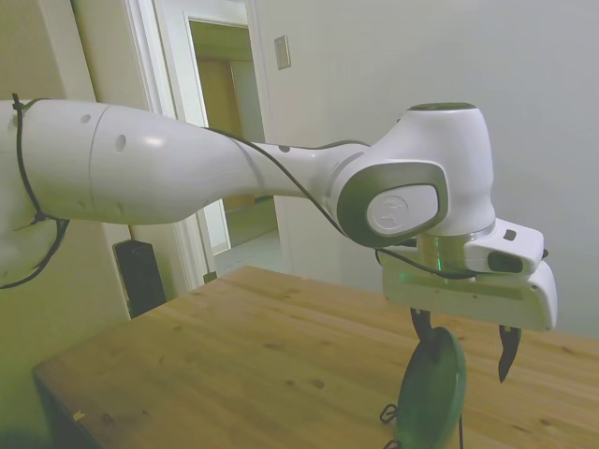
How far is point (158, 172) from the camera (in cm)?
30.8
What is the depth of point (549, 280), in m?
0.370
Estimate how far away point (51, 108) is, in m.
0.307
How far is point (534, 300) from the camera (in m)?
0.383
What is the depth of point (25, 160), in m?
0.295
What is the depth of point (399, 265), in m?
0.468
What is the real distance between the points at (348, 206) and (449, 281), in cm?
17.9
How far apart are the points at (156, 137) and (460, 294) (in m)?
0.368
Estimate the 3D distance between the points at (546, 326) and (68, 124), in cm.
49.4
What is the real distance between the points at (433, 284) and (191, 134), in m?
0.327
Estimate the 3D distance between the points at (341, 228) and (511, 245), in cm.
17.3
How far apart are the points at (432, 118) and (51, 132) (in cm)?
33.0
